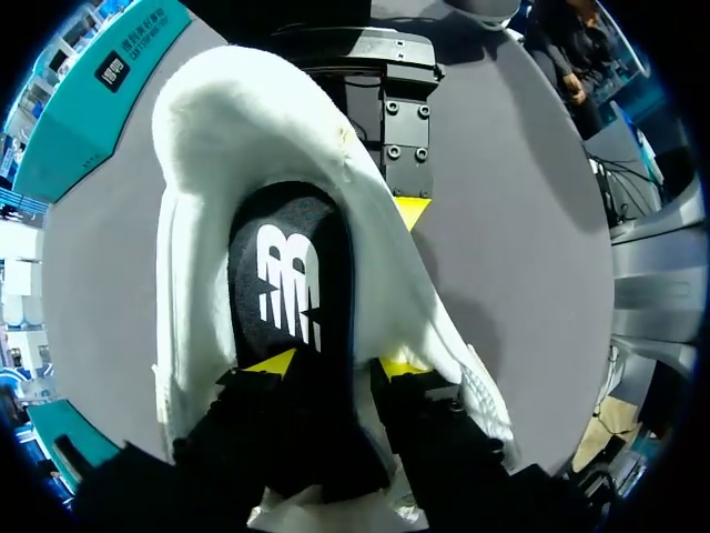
1. From where this photo was taken, how far away is the surface at [235, 295]?
It's about 11.2 centimeters away.
2. Depth of the surface at [495, 245] from the viewer?
14.4 centimeters, roughly.
3. Camera distance of the surface at [354, 94]?
The camera is 15.4 centimeters from the surface at [354, 94].
